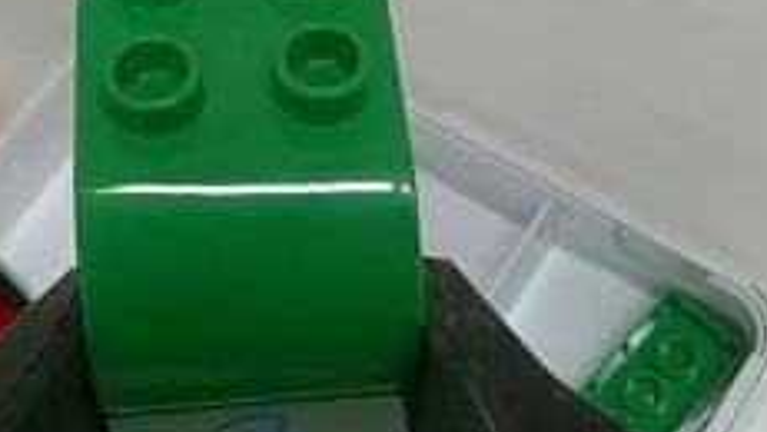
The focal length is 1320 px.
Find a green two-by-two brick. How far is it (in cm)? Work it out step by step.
Location: (247, 204)
Endpoints: (76, 235), (418, 211)
Apparent size = √((418 - 76)² + (235 - 211)²) = 343 px
Real size ≈ 3.2 cm
Distance from the camera = focal length · real size / apparent size = 1320 · 3.2 / 343 = 12.3 cm
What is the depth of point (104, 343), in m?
0.123
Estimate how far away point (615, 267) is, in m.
0.441
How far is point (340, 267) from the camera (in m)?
0.123
